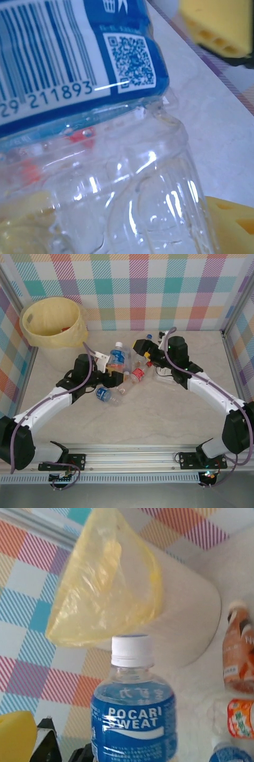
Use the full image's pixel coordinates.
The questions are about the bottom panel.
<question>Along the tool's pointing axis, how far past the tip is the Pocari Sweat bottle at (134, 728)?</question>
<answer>Ignoring sideways offset, the Pocari Sweat bottle at (134, 728) is ahead of the fingertips along the tool axis by 42 millimeters.</answer>
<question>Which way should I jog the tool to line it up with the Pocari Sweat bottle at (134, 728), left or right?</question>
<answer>Relative to the end effector, the Pocari Sweat bottle at (134, 728) falls on the left.</answer>
